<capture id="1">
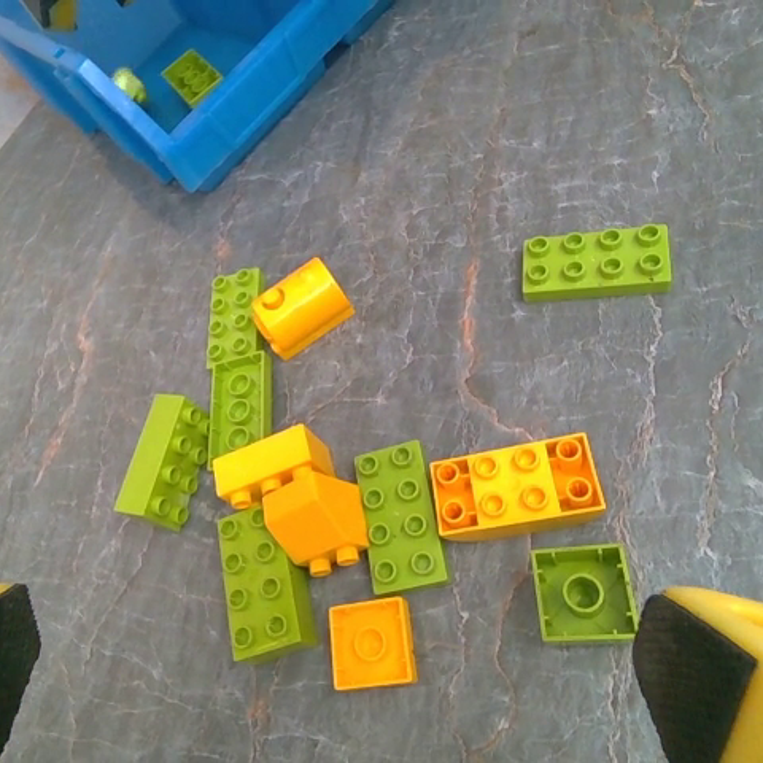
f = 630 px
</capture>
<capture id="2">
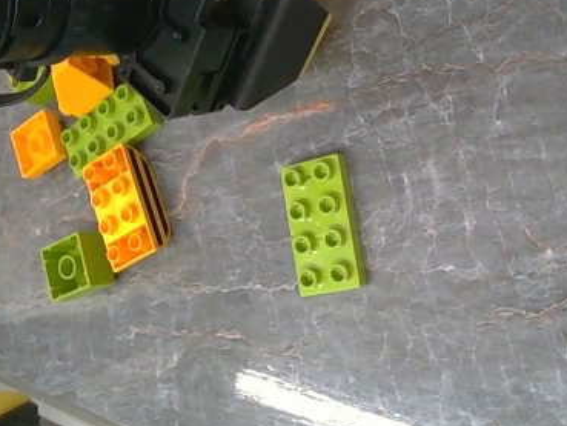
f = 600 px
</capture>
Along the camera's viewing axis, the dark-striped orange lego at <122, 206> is 13 in out.
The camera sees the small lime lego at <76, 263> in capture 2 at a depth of 13 in.
